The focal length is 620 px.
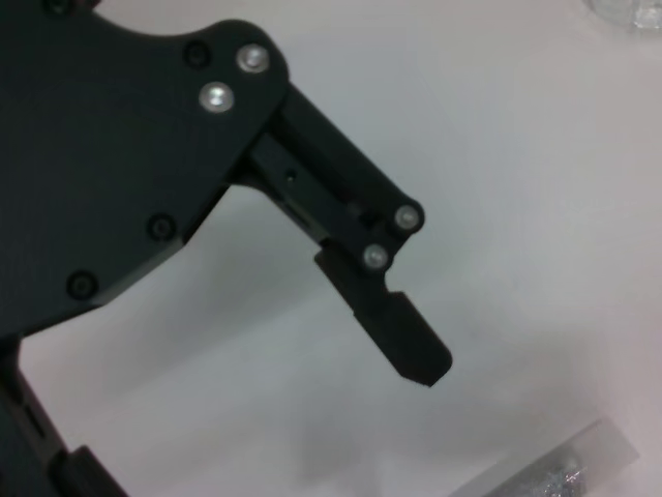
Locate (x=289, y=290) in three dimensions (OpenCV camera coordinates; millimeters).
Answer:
(-17, 14, 220)

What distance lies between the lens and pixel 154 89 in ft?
0.328

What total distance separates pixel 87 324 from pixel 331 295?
0.088 metres

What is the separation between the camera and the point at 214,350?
0.715 ft

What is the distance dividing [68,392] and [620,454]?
0.184 meters

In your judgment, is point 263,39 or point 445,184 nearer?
point 263,39

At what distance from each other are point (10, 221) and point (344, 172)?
0.055 m

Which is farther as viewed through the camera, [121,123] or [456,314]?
[456,314]

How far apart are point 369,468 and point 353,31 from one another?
0.518 ft

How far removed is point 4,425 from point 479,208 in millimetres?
164

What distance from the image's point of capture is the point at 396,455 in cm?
20.5

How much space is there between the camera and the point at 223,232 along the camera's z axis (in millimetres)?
227

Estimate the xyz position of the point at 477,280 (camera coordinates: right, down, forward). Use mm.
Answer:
(48, 10, 215)

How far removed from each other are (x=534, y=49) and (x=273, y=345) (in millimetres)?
143

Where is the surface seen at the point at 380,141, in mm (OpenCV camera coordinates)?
(15, -40, 229)

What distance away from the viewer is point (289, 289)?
22.0 cm

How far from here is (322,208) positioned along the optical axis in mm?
115

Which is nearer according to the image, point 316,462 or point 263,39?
point 263,39

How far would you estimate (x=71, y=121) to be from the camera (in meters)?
0.097

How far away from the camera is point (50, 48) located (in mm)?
96

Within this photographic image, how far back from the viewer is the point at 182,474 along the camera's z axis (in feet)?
0.690
